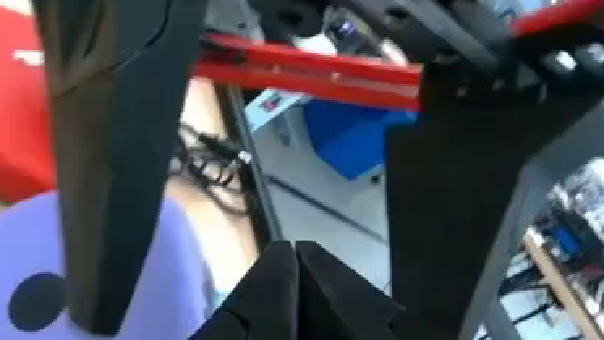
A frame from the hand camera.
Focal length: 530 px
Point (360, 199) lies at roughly 340.5 centimeters from the camera.
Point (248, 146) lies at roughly 51.8 centimeters from the camera.
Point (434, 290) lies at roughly 13.7 centimeters from the camera.
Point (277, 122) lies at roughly 300.2 centimeters from the camera.
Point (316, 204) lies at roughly 277.9 centimeters from the camera.
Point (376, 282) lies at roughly 286.1 centimeters from the camera.
